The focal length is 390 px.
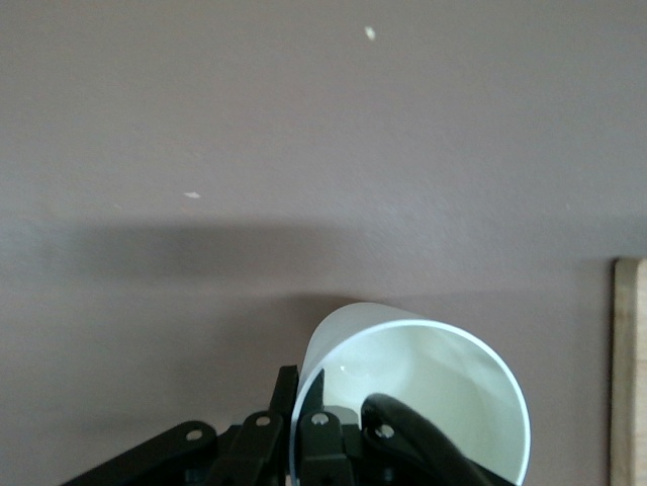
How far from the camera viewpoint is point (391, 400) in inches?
4.79

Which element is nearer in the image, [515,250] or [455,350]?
[455,350]

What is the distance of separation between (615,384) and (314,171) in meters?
0.196

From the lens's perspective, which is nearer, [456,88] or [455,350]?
[455,350]

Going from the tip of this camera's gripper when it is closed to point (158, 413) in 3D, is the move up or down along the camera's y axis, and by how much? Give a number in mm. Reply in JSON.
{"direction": "down", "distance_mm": 29}

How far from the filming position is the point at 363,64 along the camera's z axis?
0.206m

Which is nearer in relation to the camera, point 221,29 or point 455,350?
point 455,350

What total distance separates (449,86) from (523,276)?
110 mm

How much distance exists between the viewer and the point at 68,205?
201mm

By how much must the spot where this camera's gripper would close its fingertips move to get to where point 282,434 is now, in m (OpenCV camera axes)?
(-0.002, -0.004, -0.049)

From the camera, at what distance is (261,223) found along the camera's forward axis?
0.205 metres

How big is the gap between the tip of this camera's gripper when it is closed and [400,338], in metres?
0.061

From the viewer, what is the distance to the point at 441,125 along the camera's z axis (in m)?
0.208

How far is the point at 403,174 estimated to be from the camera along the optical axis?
0.681ft

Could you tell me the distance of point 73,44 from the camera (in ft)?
0.658

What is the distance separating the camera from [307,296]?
0.677ft

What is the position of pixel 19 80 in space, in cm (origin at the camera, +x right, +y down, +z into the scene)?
(-15.8, -8.4, 20.0)

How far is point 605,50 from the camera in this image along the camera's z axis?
0.692 ft

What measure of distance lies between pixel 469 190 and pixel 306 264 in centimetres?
9.5

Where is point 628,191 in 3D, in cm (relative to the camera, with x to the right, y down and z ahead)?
(16.5, -2.9, 21.2)

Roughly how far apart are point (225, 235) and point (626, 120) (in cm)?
22.5

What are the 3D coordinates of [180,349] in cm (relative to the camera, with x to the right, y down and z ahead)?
(-7.6, 5.5, 20.4)

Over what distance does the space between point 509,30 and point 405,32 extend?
56 millimetres

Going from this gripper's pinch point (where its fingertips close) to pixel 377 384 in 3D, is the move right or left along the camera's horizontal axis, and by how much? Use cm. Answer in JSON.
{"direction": "right", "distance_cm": 3.8}

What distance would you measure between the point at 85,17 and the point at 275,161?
12.3 centimetres
